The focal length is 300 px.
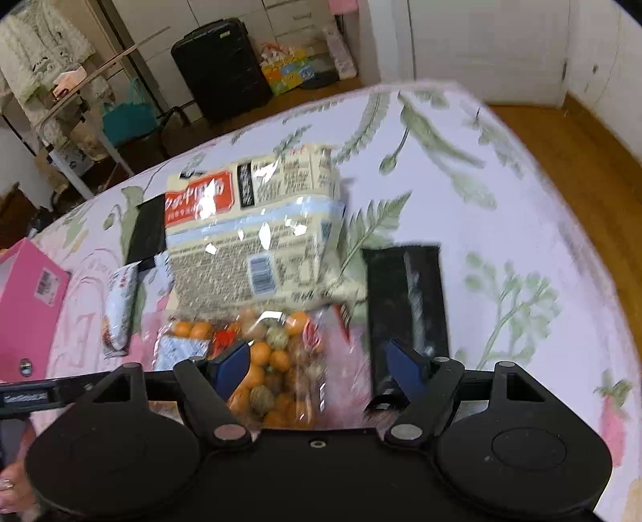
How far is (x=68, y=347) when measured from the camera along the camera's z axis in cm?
28.4

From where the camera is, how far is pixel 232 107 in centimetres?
134.1

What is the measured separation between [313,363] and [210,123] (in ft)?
5.398

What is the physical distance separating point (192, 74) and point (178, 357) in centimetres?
148.7

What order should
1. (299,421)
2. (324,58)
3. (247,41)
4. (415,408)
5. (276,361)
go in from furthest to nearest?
(324,58) > (247,41) > (276,361) > (299,421) > (415,408)

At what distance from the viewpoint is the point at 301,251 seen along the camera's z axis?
0.695 ft

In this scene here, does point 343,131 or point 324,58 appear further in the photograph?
point 324,58

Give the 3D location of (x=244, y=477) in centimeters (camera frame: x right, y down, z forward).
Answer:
(-1.3, 3.5, 4.4)

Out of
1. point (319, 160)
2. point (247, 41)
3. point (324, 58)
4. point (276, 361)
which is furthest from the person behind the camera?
point (324, 58)

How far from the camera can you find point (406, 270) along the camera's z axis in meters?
0.208

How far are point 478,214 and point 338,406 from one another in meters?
0.188

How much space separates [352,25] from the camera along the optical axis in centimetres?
100.7

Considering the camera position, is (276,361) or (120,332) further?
(120,332)

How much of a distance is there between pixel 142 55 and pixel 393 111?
1.590 metres

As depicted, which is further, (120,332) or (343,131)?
(343,131)

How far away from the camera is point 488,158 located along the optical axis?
0.257 m

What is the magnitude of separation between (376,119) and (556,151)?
3.498 feet

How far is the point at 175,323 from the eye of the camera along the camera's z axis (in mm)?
230

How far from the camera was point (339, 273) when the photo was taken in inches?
8.93

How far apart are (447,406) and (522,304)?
0.159 metres

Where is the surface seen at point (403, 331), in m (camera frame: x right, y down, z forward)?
(0.055, 0.034, 0.185)

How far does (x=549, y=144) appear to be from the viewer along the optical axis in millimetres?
865

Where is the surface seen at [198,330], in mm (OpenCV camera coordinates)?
(-92, 40, 216)
